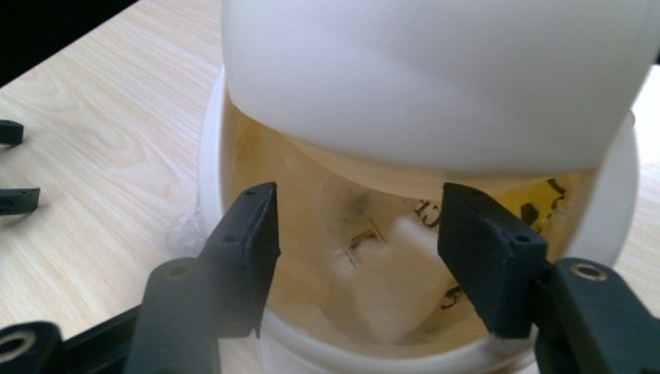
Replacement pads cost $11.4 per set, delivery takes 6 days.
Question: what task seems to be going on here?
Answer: Reaching into or over a white container

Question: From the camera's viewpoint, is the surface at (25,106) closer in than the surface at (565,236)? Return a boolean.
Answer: False

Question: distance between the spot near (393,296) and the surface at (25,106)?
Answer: About 43.7 cm.

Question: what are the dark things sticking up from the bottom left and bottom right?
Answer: They look like the black fingers of a gripper.

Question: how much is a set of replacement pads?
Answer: A set of replacement pads costs $11.4.

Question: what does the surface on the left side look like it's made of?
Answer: It looks like light-coloured wood or a wood-grain laminate.

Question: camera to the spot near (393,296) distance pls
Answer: About 22.3 cm.

